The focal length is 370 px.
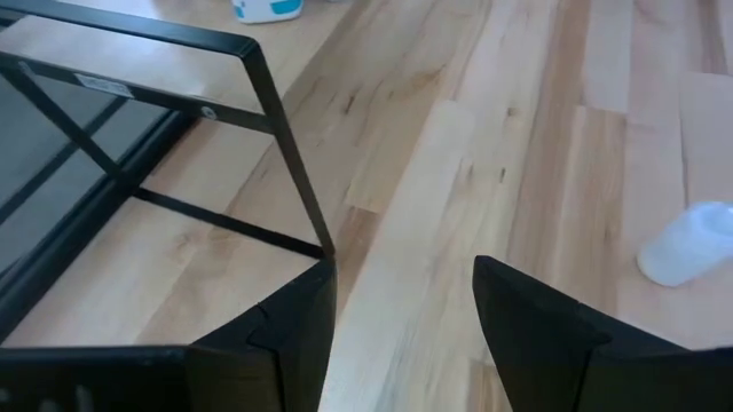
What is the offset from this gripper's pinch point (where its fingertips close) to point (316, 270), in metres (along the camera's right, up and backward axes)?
(-0.024, 0.003, 0.014)

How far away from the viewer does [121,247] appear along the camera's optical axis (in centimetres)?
30.4

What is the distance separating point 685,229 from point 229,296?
0.301 metres

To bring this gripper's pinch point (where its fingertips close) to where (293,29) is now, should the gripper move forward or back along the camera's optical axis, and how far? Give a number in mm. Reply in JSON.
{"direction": "forward", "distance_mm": 88}

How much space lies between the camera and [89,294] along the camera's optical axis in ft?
0.929

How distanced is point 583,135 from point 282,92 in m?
0.283

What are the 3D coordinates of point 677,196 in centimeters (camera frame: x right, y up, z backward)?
(24.3, 1.1, -29.0)

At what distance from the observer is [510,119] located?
13.74 inches

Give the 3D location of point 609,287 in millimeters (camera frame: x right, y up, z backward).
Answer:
(167, -54, -256)

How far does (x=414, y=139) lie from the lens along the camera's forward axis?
0.345 m

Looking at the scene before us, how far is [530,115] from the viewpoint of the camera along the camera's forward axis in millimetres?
350

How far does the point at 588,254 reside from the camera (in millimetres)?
270

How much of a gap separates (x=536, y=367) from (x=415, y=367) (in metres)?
0.180

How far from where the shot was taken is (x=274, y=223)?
1.004 ft

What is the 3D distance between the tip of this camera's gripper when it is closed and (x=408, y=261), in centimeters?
17.1

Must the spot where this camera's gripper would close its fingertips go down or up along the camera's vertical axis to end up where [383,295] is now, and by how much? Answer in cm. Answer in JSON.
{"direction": "down", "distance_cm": 4.2}

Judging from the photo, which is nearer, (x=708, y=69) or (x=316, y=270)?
(x=316, y=270)

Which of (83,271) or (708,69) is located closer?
(83,271)

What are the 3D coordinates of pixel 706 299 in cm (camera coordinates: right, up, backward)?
(22.6, -6.0, -24.7)

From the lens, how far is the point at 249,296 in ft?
0.896

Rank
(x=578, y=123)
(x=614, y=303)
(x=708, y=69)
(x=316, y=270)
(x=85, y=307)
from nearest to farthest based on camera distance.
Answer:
(x=316, y=270) → (x=614, y=303) → (x=85, y=307) → (x=578, y=123) → (x=708, y=69)

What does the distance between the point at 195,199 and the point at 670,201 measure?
392 mm

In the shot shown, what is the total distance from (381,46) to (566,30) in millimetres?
209

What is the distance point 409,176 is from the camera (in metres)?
0.322

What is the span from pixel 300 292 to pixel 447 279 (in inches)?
7.99

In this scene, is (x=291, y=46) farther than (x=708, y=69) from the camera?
No

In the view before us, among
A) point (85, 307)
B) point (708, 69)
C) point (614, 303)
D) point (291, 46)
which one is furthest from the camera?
point (708, 69)
